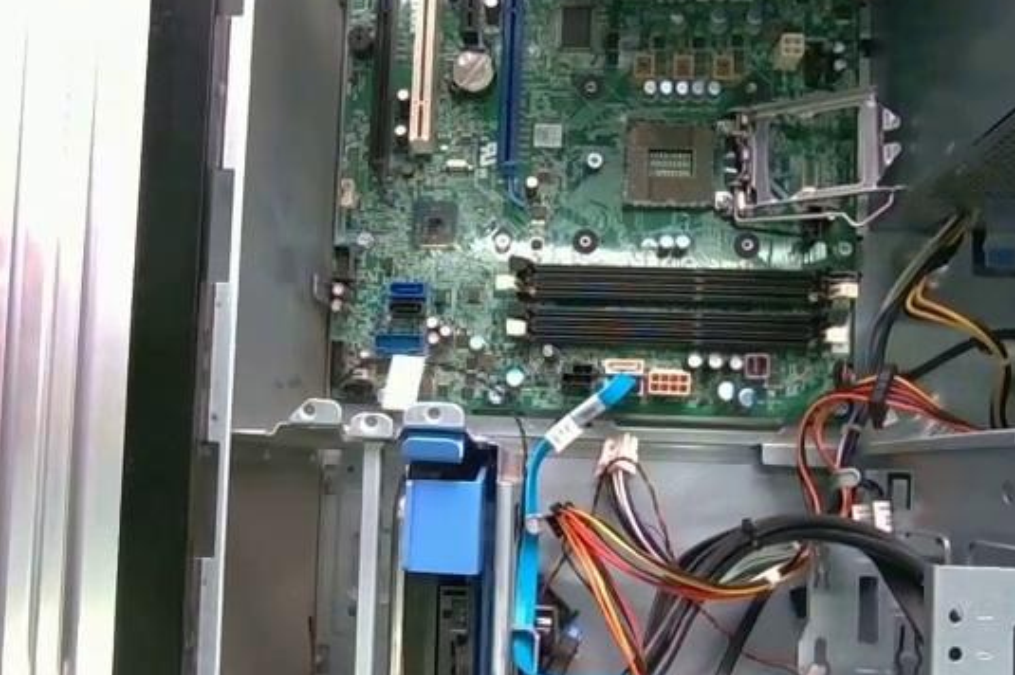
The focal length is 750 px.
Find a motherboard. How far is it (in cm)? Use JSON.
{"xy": [554, 230], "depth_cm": 35.8}
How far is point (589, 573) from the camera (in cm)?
29.8
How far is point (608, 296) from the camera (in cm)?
34.8
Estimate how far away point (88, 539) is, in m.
0.38
